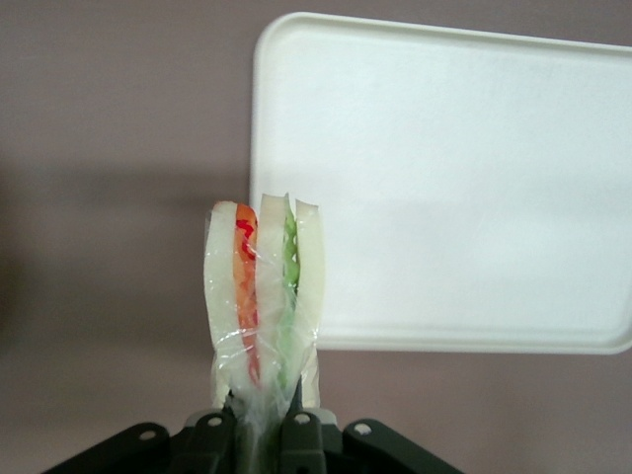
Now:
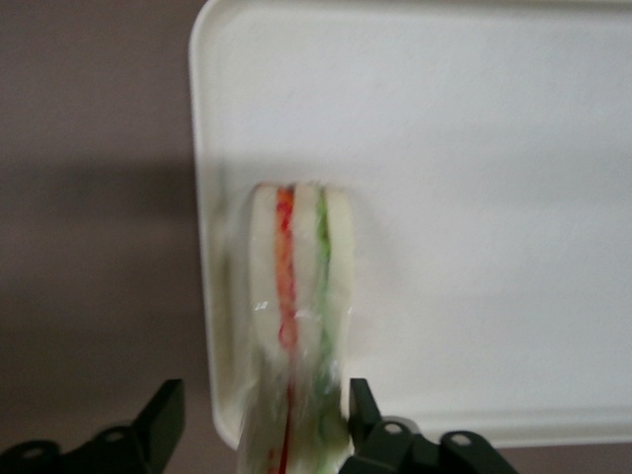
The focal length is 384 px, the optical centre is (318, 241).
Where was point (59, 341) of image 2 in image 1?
[142, 255]
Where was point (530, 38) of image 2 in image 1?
[481, 62]
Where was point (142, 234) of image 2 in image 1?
[209, 181]
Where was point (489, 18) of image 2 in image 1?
[454, 48]
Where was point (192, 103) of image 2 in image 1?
[252, 92]
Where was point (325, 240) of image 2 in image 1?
moved
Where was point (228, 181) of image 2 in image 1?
[272, 147]
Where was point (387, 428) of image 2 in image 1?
on the gripper
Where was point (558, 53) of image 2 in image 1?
[499, 74]
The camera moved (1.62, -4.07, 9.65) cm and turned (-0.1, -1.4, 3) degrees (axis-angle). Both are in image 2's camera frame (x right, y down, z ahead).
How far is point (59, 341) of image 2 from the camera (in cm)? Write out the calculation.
Same point in image 1: (142, 255)
Lens distortion: small
With the camera's turn undone = (142, 255) rotated by (0.1, 1.4, -3) degrees = (154, 263)
Disparity in x = 154 − 59 = 95 px
Pixels from centre = 154 − 318 = -164 px
Depth = (focal length × move right − pixels from centre × move ahead) ÷ disparity = (384 × 1.62 − (-164) × 9.65) ÷ 95 = (622.08 − (-1582.6)) ÷ 95 = 2204.68 ÷ 95 = 23.2 cm
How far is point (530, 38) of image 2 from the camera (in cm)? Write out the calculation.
Same point in image 1: (481, 62)
Lens distortion: small
With the camera's turn undone = (481, 62) rotated by (0.1, 1.4, -3) degrees = (483, 51)
Disparity in x = 483 − 530 = -47 px
Pixels from centre = 483 − 318 = 165 px
Depth = (focal length × move right − pixels from centre × move ahead) ÷ disparity = (384 × 1.62 − 165 × 9.65) ÷ (-47) = (622.08 − 1592.25) ÷ (-47) = -970.17 ÷ (-47) = 20.6 cm
